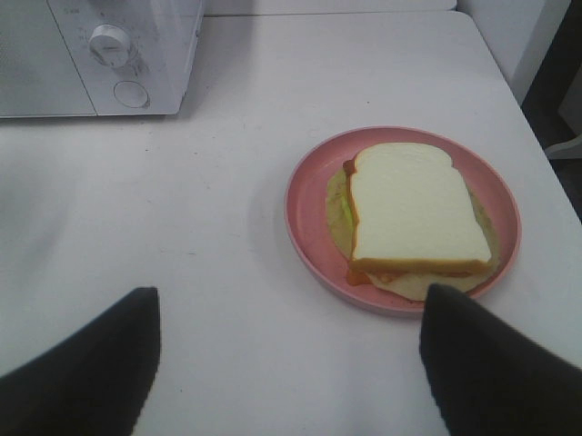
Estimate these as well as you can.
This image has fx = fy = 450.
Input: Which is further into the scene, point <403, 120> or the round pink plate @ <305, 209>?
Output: point <403, 120>
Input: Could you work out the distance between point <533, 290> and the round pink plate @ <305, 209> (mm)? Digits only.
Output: 203
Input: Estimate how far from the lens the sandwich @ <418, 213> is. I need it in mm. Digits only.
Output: 369
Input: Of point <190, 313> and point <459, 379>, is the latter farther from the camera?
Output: no
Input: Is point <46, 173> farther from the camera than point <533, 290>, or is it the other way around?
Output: point <46, 173>
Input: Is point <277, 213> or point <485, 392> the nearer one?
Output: point <485, 392>
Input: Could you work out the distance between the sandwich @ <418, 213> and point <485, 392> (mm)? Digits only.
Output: 289
